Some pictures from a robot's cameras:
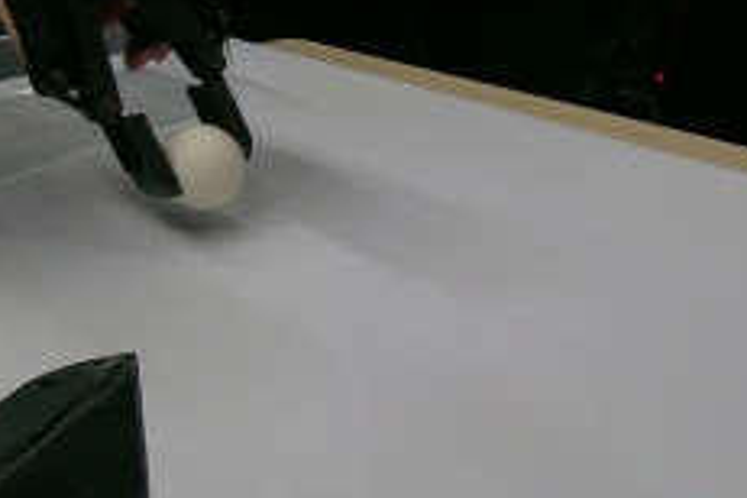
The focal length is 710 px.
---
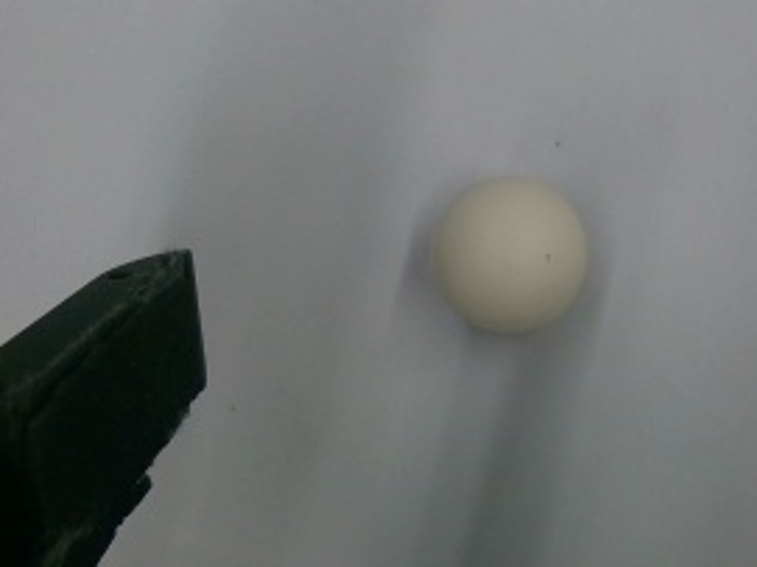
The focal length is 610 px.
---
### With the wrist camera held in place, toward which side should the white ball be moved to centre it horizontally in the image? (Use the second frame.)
Left

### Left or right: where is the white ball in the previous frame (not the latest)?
Left

